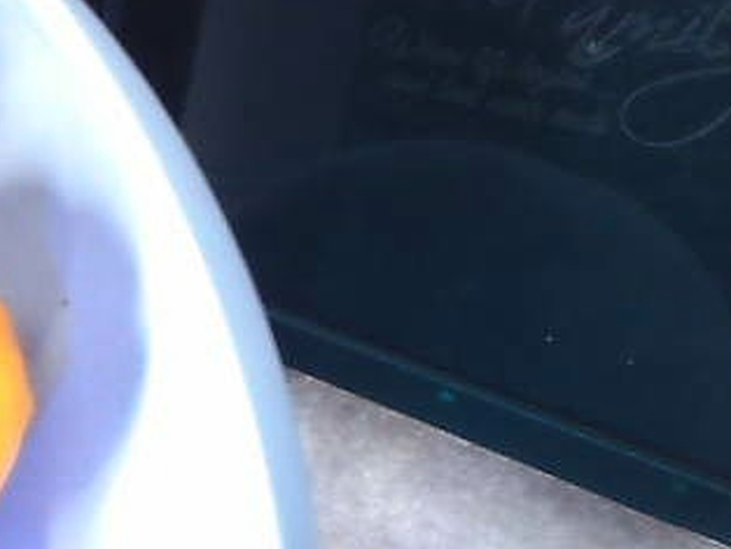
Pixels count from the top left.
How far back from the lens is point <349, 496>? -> 235 millimeters
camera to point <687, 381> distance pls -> 199 millimeters
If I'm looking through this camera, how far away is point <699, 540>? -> 198 millimeters
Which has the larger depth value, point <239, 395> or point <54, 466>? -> point <54, 466>
